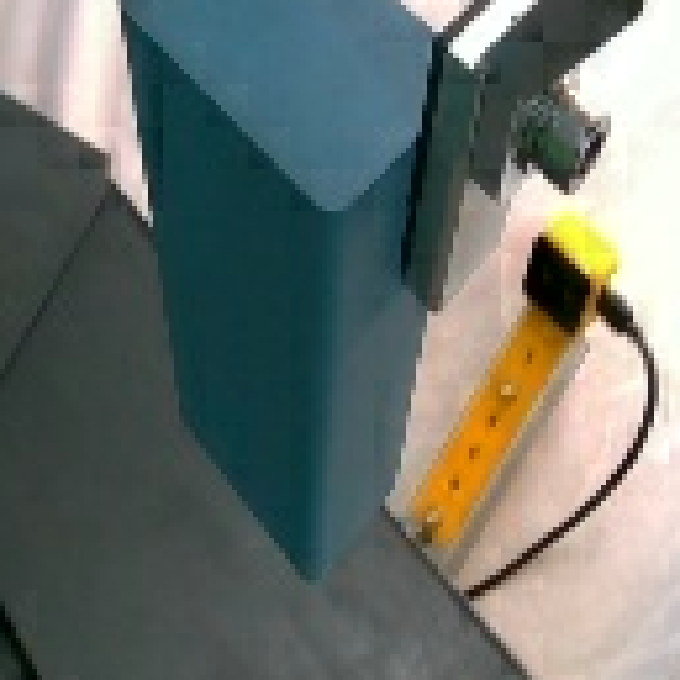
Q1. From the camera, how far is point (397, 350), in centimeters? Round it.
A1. 15 cm

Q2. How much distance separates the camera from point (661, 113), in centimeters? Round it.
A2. 57 cm

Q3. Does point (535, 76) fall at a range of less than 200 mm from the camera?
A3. yes

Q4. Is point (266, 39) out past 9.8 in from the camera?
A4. no

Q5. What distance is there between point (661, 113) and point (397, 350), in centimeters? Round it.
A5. 49 cm

